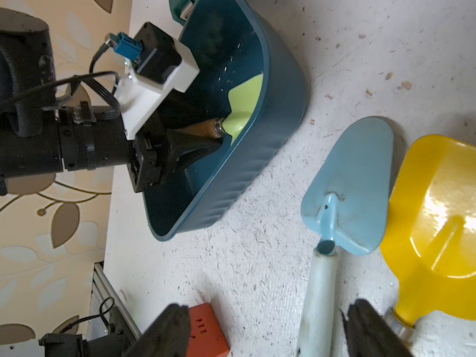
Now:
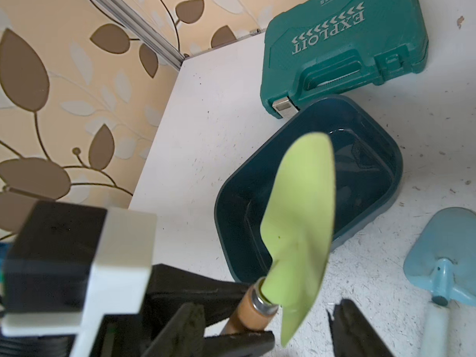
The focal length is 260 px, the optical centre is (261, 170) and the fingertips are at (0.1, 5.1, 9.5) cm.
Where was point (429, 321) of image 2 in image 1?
[312, 271]
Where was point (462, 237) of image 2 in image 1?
[362, 160]
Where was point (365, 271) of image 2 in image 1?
[275, 209]
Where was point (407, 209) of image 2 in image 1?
[318, 128]
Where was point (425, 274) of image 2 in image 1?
[313, 215]
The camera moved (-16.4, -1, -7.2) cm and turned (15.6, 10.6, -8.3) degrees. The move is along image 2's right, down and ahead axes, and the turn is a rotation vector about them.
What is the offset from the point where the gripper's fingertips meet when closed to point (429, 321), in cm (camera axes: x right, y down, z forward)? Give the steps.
In image 1: (312, 271)
Lens distortion: small
Without the rotation = (312, 271) rotated by (-15.6, -10.6, 8.3) degrees = (245, 366)
Shift in x = 245 - 429 = -184 px
Pixels from centre = 245 - 261 = -16 px
Depth = (focal length * move right - pixels from centre * move ahead) / shift = (260 * (-16.4) - (-16) * (-7.2)) / (-184) = (-4264 - 115.2) / (-184) = -4379.2 / (-184) = 23.8 cm
Right of the camera: about 15.5 cm
Down from the camera: about 13.0 cm
From the fingertips = (right, down, depth) - fingertips = (15.5, 13.0, 23.8) - (0.1, 5.1, 9.5) = (15.4, 7.9, 14.3) cm
Between the fingers? no
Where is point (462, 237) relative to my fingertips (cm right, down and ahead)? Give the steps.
In image 1: (362, 160)
Lens distortion: small
Without the rotation = (362, 160) rotated by (-15.6, -10.6, 8.3) degrees = (307, 242)
Shift in x = 307 - 462 = -155 px
Pixels from centre = 307 - 261 = 46 px
Depth = (focal length * move right - pixels from centre * move ahead) / shift = (260 * (-16.4) - 46 * (-7.2)) / (-155) = (-4264 - (-331.2)) / (-155) = -3932.8 / (-155) = 25.4 cm
Right of the camera: about 19.7 cm
Down from the camera: about 6.1 cm
From the fingertips = (right, down, depth) - fingertips = (19.7, 6.1, 25.4) - (0.1, 5.1, 9.5) = (19.6, 1.0, 15.9) cm
Between the fingers? no
